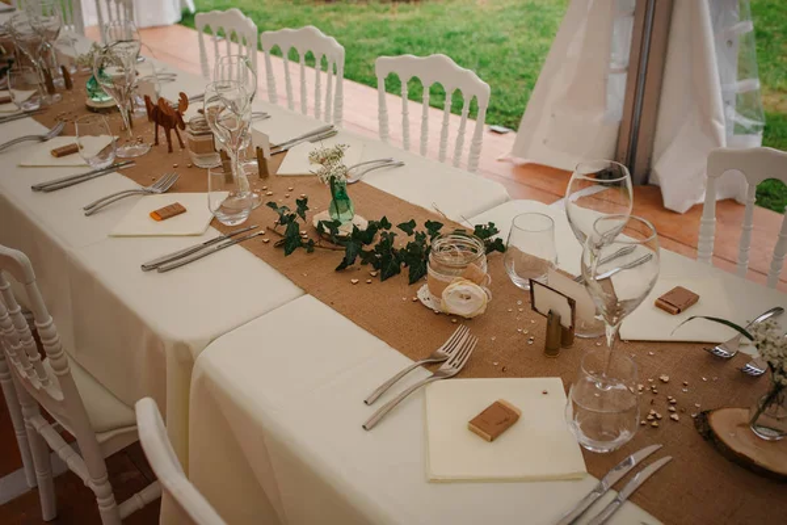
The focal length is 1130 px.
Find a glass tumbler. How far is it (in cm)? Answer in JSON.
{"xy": [604, 402], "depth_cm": 125.4}
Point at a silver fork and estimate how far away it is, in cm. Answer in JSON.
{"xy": [434, 377], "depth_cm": 133.5}
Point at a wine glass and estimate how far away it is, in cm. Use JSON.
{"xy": [592, 205], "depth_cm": 140.9}
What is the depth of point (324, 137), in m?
2.040
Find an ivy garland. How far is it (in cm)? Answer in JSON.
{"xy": [366, 242], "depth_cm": 159.8}
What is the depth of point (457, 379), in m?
1.333
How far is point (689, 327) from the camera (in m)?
1.403
